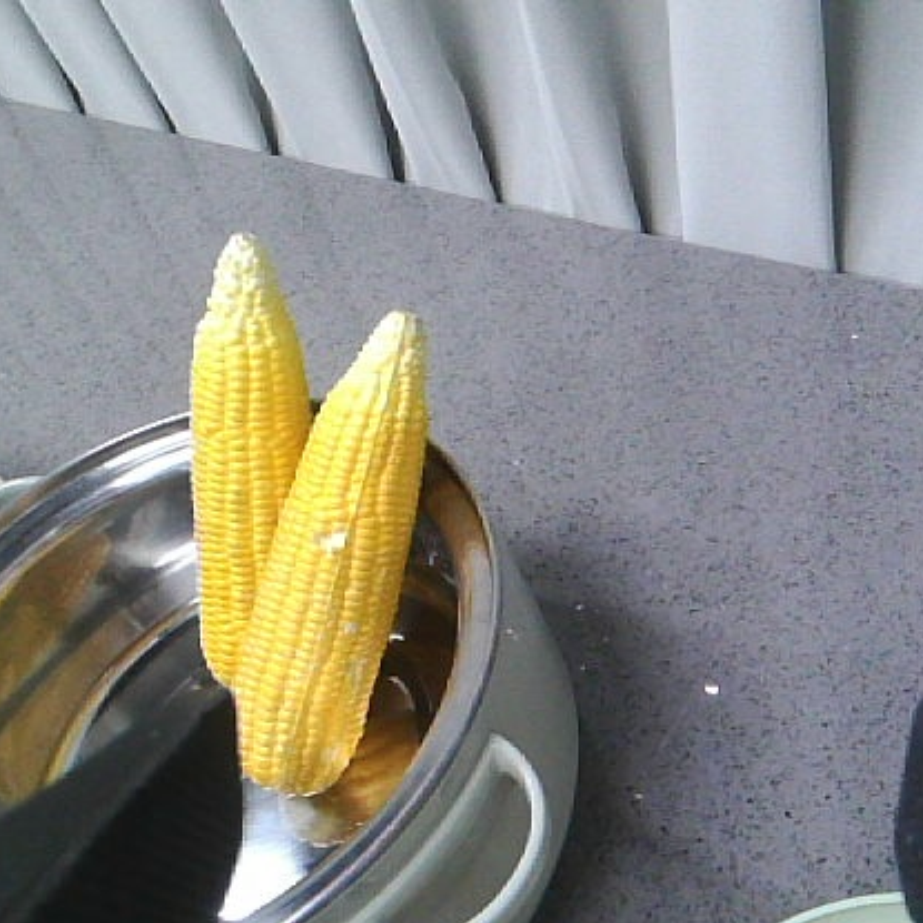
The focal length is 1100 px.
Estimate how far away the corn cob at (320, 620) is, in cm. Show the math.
Actual span ≈ 17.5 cm
Edge pixels: (274, 789), (406, 315)
Apparent span = √((406 - 274)² + (789 - 315)²) = 492 px
Depth = focal length × actual span / apparent span = 1100 × 17.5 / 492 = 39.1 cm
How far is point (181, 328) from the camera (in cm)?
73.5
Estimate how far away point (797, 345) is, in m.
0.611
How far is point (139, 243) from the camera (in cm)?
81.6
